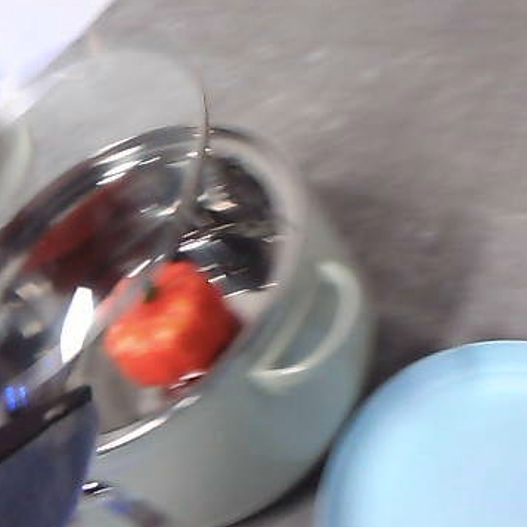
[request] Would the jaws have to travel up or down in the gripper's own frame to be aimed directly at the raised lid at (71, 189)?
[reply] For pointing at the raised lid at (71, 189), the required vertical shift in the tool frame is down.
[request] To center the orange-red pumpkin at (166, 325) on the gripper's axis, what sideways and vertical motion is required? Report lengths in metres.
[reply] The sideways and vertical offset from the gripper's axis to the orange-red pumpkin at (166, 325) is 0.095 m left and 0.092 m down.
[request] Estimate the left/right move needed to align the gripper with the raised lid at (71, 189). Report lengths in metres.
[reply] Roughly 0.171 m left for the raised lid at (71, 189).
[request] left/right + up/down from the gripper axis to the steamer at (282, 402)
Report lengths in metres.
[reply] The alignment correction needed for the steamer at (282, 402) in the tool frame is 0.025 m left and 0.111 m down.
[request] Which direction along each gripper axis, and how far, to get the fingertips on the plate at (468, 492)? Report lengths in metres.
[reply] In the end effector's own frame, reaching the plate at (468, 492) takes a move of 0.076 m right, 0.173 m down and 0.185 m forward.
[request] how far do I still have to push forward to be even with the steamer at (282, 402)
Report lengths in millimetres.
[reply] The steamer at (282, 402) is 178 mm ahead.
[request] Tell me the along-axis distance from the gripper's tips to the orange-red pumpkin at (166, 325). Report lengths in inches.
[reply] Around 9.1 in forward.
